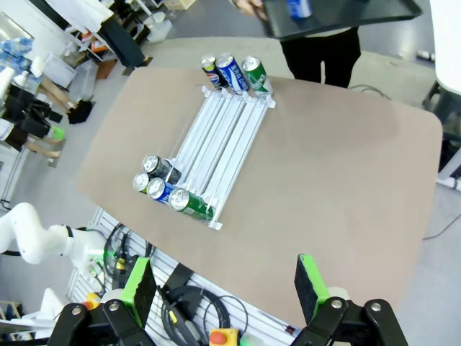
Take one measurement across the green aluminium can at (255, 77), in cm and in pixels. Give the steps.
Physical size: about 5.0 cm
Opposite edges: (248, 81), (265, 72)
Size in the image = sqrt((265 - 248)^2 + (81 - 72)^2) = 19 px
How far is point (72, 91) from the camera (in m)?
2.792
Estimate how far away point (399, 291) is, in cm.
43.9
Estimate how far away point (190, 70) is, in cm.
89.9
